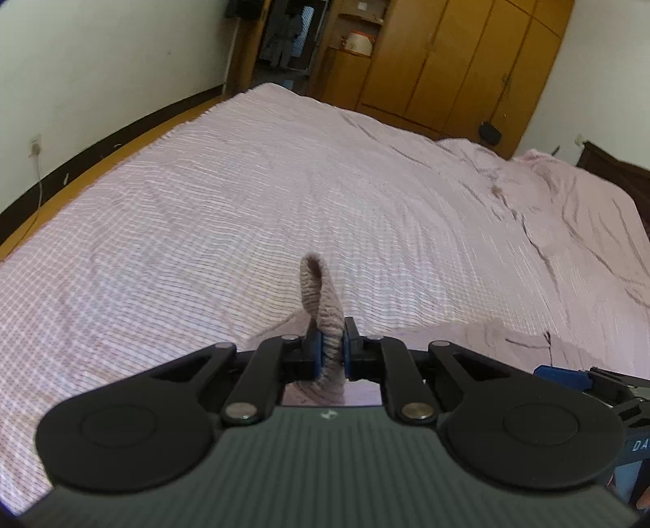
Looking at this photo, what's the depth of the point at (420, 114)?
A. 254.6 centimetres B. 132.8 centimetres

A. 254.6 centimetres

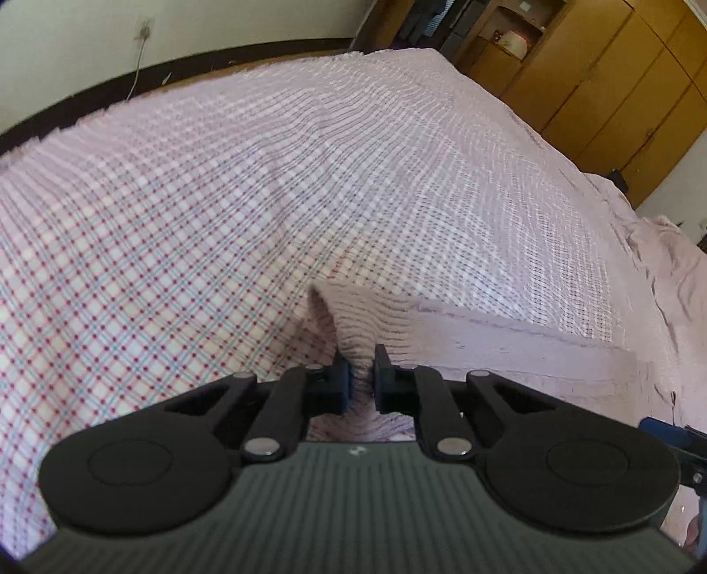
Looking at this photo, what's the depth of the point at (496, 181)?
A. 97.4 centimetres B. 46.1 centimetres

B. 46.1 centimetres

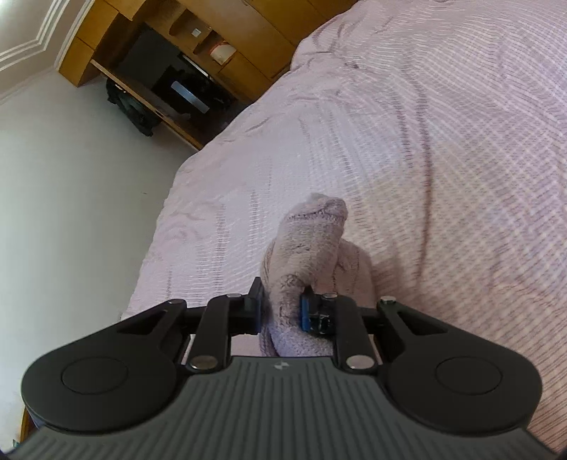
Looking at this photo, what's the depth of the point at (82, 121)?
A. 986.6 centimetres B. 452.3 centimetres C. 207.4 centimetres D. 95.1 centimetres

C. 207.4 centimetres

